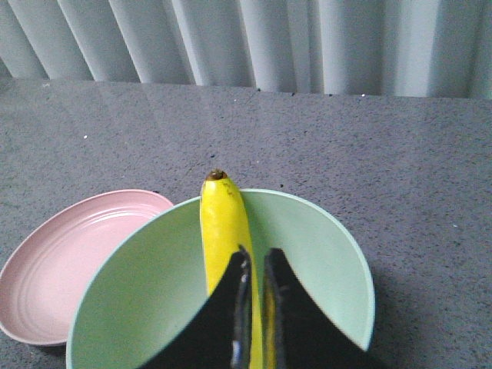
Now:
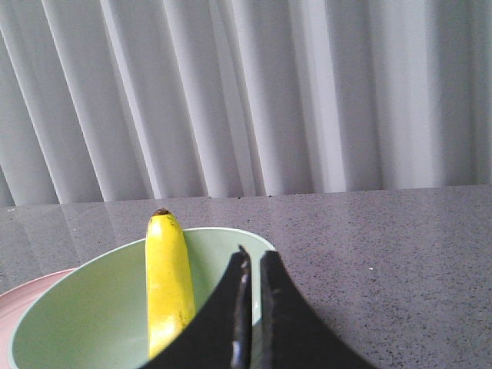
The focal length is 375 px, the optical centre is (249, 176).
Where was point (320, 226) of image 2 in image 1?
[391, 151]
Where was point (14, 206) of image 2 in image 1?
[48, 79]
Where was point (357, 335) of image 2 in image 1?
[436, 323]
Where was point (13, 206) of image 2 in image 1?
[47, 79]
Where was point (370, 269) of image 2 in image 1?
[454, 226]
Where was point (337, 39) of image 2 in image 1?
out of view
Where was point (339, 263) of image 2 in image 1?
[415, 212]
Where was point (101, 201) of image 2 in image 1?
[137, 81]
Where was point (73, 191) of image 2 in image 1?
[107, 69]
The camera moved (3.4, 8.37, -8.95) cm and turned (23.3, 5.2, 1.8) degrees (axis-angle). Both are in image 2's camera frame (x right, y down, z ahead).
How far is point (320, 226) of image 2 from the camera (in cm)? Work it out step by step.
Same point in image 1: (391, 151)
Lens distortion: small
With the camera's turn undone = (391, 151) rotated by (-23.3, -5.2, -1.8) degrees = (361, 303)
Parallax in y = 303 − 226 = 77 px
Pixels from centre = 303 − 176 = 127 px
Depth = (focal length × move down − pixels from centre × move ahead) / parallax = (375 × 8.37 − 127 × (-8.95)) / 77 = (3138.75 − (-1136.65)) / 77 = 4275.4 / 77 = 55.5 cm
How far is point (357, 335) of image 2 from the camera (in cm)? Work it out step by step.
Same point in image 1: (436, 323)
Lens distortion: small
With the camera's turn undone = (436, 323) rotated by (-23.3, -5.2, -1.8) degrees = (450, 524)
Parallax in y = 524 − 335 = 189 px
Pixels from centre = 524 − 176 = 348 px
Depth = (focal length × move down − pixels from centre × move ahead) / parallax = (375 × 8.37 − 348 × (-8.95)) / 189 = (3138.75 − (-3114.6)) / 189 = 6253.35 / 189 = 33.1 cm
